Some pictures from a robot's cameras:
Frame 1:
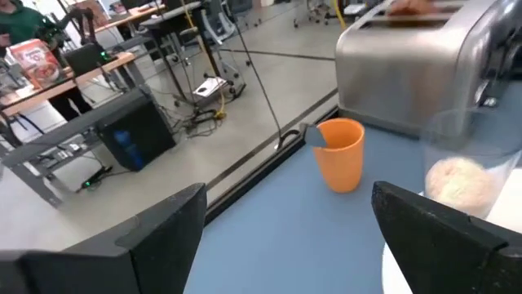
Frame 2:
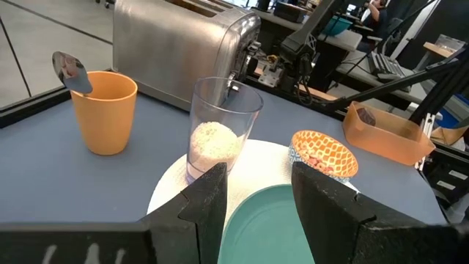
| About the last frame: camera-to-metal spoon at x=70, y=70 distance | 24.2 cm |
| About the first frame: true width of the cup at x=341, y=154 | 6.9 cm |
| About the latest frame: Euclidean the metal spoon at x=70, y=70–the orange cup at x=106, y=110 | 6.4 cm |
